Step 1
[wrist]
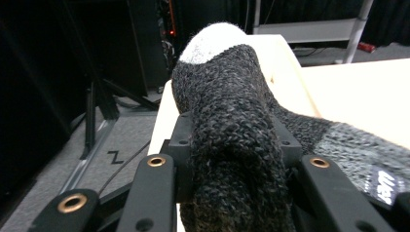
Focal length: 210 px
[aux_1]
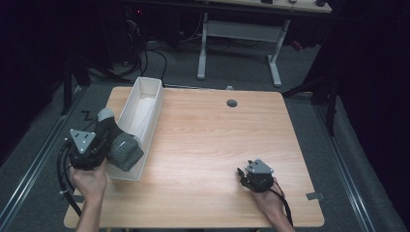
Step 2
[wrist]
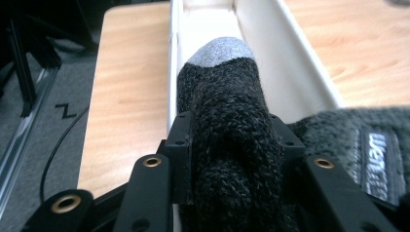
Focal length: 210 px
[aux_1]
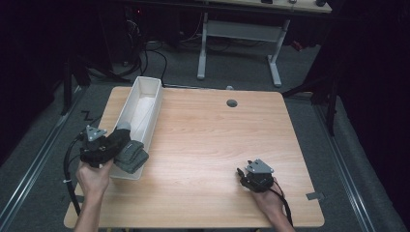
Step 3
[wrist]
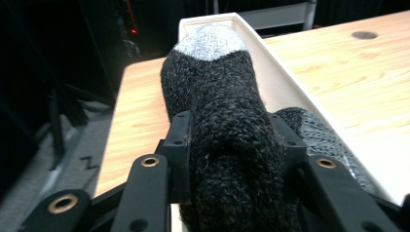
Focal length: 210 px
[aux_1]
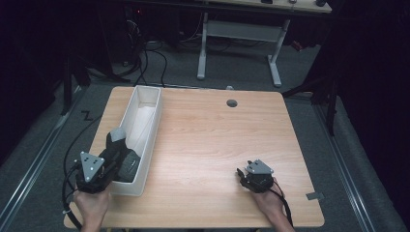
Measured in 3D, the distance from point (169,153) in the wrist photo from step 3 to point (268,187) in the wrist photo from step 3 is 1.4 inches.
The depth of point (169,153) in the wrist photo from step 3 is 3.0 inches.
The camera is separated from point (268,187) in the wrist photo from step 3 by 2.7 inches.
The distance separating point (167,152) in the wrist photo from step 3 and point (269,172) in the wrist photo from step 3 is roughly 1.4 inches.
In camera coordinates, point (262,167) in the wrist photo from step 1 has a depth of 2.5 inches.
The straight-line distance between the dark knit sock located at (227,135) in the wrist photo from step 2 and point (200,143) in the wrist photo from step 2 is 0.4 inches.
